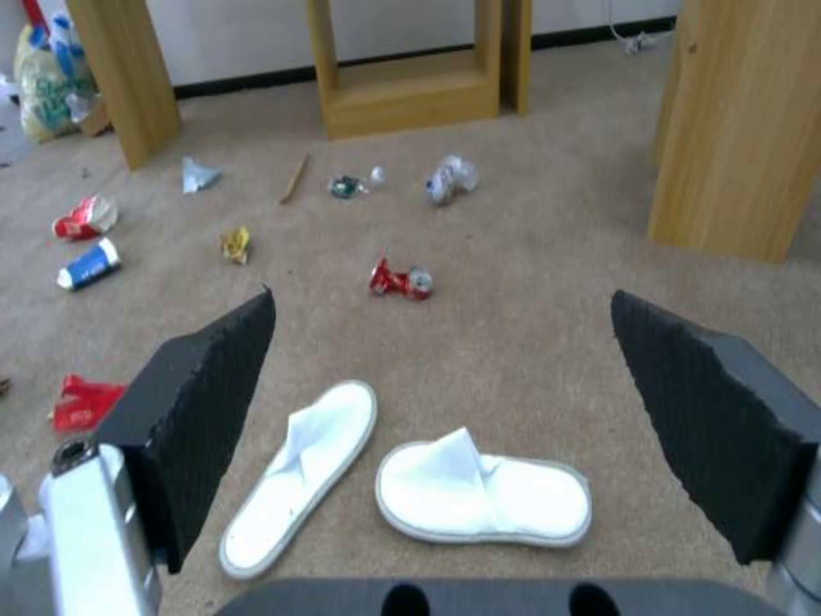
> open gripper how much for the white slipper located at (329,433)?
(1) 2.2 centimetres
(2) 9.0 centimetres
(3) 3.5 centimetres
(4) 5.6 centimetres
2
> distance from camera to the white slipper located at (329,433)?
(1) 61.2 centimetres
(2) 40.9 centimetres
1
